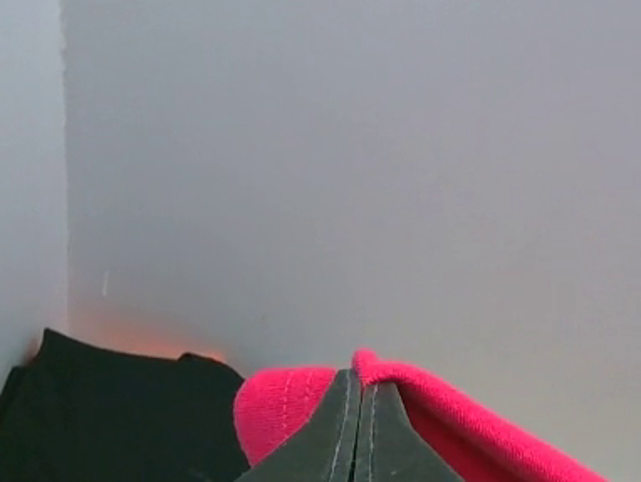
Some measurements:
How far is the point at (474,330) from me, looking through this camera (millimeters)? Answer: 682
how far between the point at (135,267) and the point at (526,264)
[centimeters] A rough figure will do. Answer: 41
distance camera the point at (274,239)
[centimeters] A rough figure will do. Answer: 68
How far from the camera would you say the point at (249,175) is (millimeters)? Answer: 643
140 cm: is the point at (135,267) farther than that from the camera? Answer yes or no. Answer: no
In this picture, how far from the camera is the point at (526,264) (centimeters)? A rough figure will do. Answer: 63
